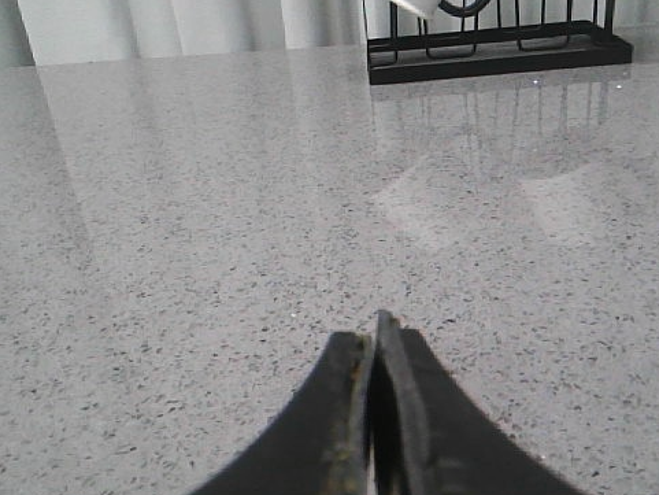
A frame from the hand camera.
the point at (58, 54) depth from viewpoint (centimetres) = 79
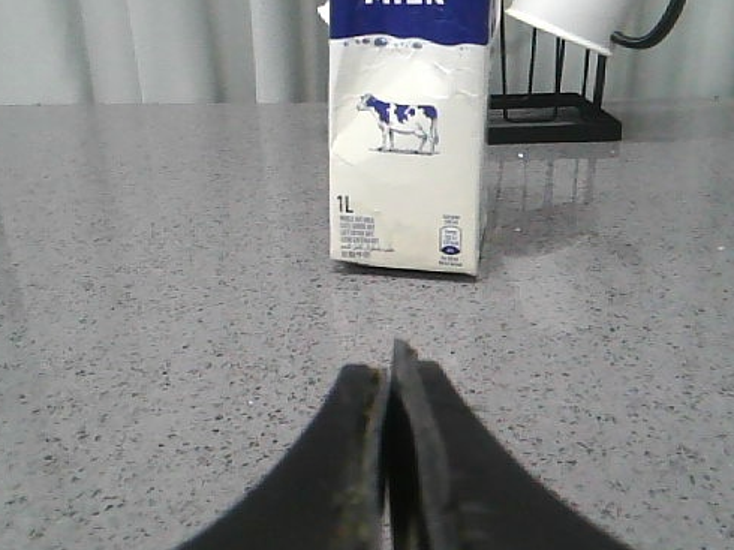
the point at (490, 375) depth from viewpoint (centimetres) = 28
